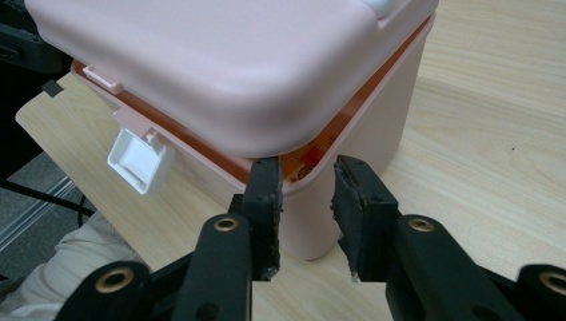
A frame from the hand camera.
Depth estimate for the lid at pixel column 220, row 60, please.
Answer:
I'd estimate 8.7 cm.
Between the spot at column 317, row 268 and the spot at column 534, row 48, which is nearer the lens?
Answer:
Should be the spot at column 317, row 268.
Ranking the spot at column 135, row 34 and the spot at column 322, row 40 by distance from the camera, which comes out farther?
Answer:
The spot at column 135, row 34 is the more distant one.
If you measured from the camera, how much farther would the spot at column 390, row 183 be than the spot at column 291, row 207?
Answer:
Something like 12.0 cm.
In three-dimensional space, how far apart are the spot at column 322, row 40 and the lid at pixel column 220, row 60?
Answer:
Roughly 3.1 cm.
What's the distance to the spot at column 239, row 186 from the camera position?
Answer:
Estimated at 12.6 cm.
